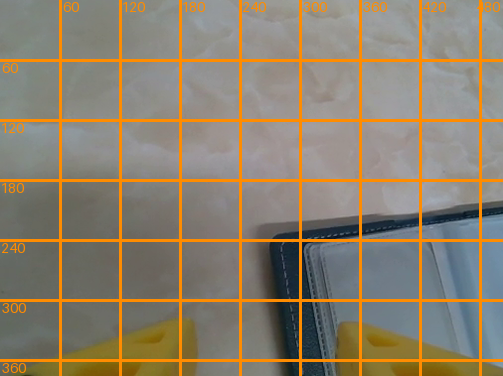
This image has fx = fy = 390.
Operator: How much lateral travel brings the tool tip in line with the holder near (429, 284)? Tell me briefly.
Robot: About 2.6 inches to the right.
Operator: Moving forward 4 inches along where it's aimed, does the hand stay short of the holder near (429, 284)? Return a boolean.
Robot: False
